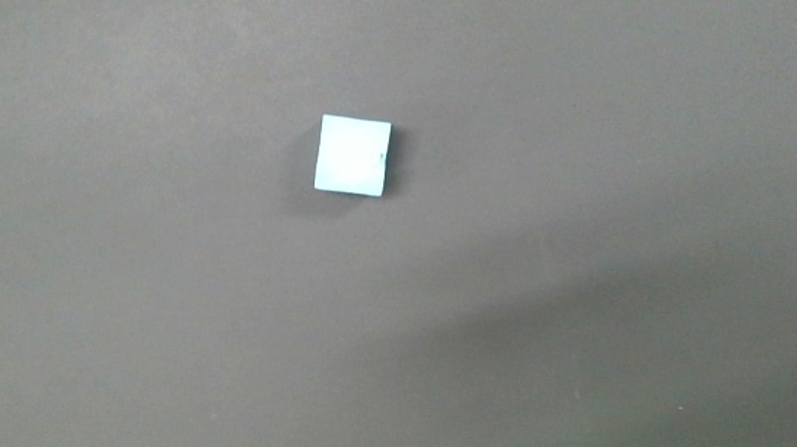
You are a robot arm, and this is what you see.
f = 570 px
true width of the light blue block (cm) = 5.6
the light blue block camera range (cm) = 47.9
